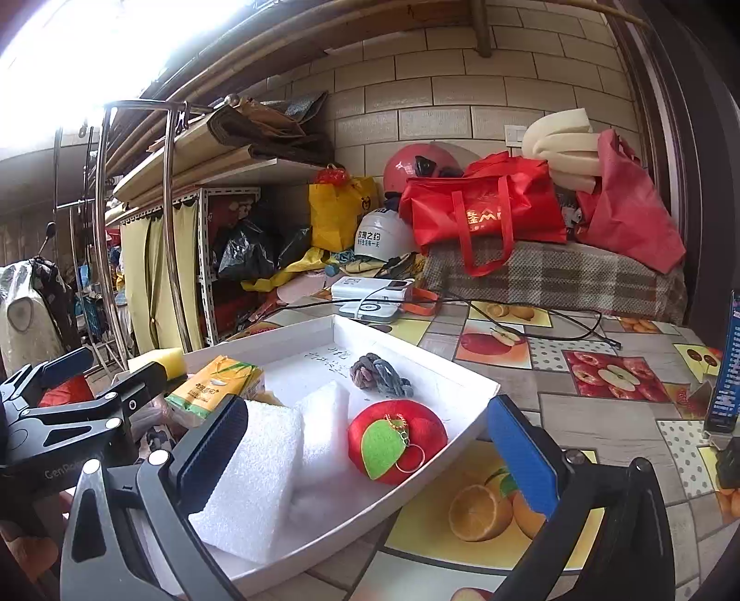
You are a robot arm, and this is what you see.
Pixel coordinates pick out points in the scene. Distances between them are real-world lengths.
* **d(pixel <519, 93>, pixel <466, 317>):** 0.887 meters
* **distance from camera to pixel <484, 455>:** 0.196 meters
* **closer: pixel <425, 301> or pixel <243, 461>:** pixel <243, 461>
